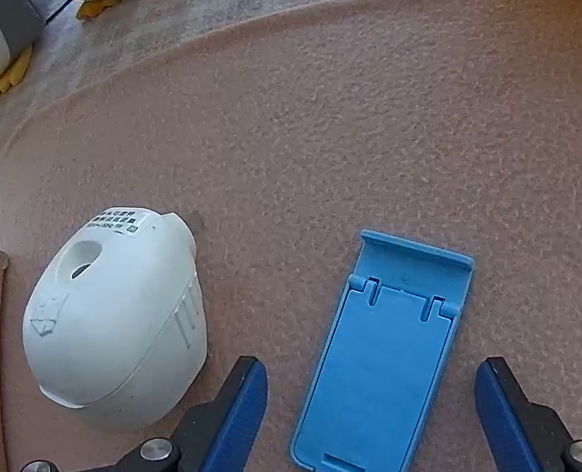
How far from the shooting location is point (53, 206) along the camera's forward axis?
215 millimetres

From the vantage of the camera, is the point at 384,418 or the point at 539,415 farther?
the point at 384,418

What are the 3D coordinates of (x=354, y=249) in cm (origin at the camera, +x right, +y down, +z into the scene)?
(2.1, 0.4, 14.2)

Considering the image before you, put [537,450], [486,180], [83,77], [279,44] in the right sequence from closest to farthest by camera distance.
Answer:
[537,450] < [486,180] < [279,44] < [83,77]

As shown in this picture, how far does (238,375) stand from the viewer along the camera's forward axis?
10.6 centimetres

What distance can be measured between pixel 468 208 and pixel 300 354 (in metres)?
0.072

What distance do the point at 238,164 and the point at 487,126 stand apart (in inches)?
3.75

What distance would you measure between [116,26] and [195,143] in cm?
14.8

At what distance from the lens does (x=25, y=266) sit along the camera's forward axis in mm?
212

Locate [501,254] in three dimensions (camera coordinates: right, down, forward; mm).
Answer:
(64, 6, 122)

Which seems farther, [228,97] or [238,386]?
[228,97]

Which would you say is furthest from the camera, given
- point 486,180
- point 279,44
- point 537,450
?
point 279,44

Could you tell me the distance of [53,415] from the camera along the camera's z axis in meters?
0.174

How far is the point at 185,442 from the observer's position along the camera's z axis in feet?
0.266

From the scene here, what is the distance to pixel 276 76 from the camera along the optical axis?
0.179 metres

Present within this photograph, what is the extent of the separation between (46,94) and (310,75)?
211 millimetres

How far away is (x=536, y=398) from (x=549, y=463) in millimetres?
50

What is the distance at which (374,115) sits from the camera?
155 mm

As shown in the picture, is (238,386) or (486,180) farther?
(486,180)

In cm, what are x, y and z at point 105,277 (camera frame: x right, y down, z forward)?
(-5.2, 1.1, 11.3)

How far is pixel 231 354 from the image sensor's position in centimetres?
14.7

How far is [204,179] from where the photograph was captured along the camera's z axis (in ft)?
0.576

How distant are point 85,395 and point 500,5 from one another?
0.677 ft
